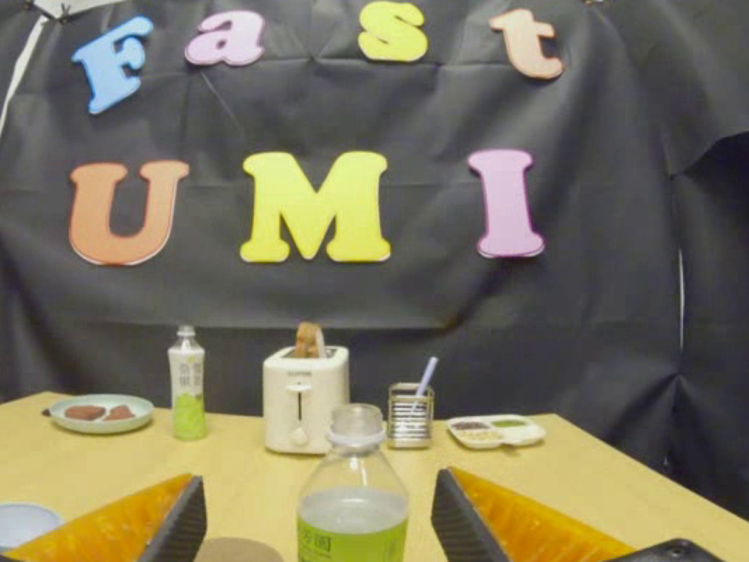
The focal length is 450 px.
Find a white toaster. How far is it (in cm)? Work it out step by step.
Position in the image: (305, 398)
Edges: (262, 400), (348, 400)
Span in the image = 348 − 262 = 86 px
Physical span ≈ 12.4 cm
Depth = focal length × physical span / span in the image = 450 × 12.4 / 86 = 64.9 cm
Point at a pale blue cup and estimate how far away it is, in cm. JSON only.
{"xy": [13, 523], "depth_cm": 25.4}
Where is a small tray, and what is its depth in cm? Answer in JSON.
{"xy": [495, 429], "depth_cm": 64.5}
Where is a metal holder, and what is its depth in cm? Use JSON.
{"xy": [411, 414], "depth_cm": 66.4}
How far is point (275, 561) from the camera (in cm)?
32.3
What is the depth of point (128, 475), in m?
0.499
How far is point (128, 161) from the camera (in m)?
1.000
